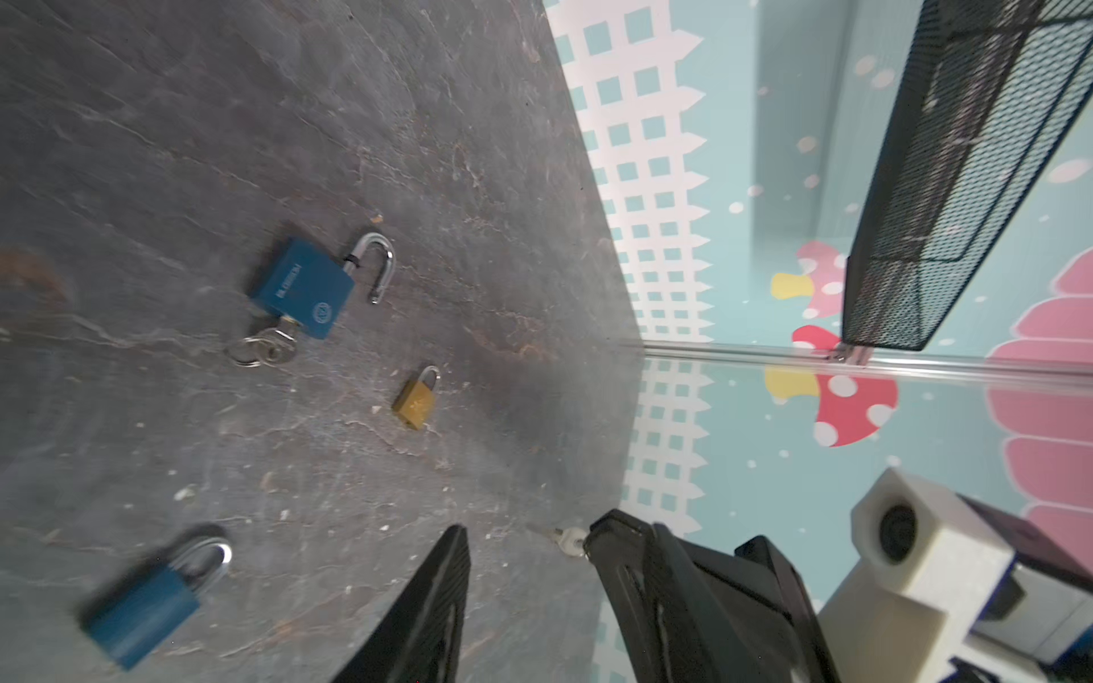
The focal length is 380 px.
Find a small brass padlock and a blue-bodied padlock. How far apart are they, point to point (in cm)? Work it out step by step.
Small brass padlock: pixel (415, 402), depth ≈ 26.2 cm
Blue-bodied padlock: pixel (142, 617), depth ≈ 14.4 cm
Gap in the image plane ≈ 8.2 cm
Depth gap = 26.2 - 14.4 = 11.8 cm
Total distance = √(gap in the image plane² + depth gap²) = √(8.2² + 11.8²) = 14.4 cm
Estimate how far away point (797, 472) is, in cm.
74.3
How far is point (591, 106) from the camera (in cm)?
53.9
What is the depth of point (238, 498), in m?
0.178
